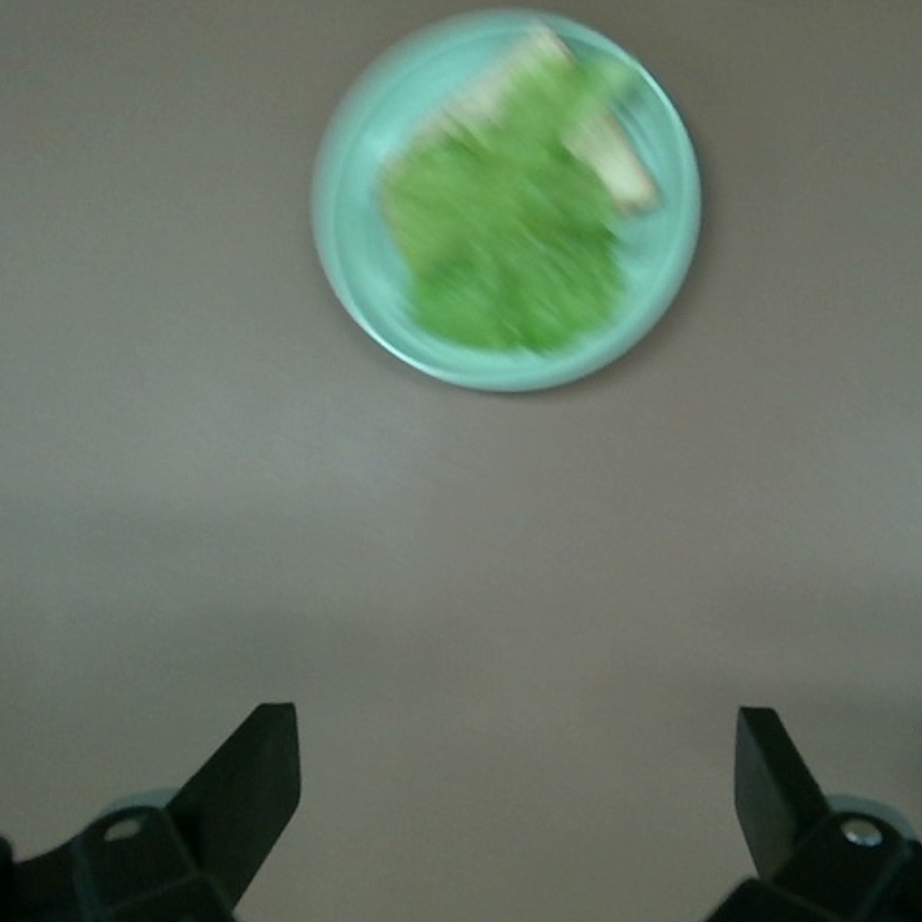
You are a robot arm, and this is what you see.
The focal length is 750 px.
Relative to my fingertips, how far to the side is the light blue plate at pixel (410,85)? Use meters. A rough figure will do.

Probably 0.07m to the left.

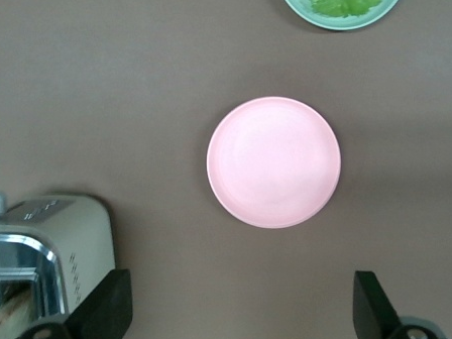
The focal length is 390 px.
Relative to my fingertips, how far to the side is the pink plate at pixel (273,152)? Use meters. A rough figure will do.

Probably 0.02m to the right.

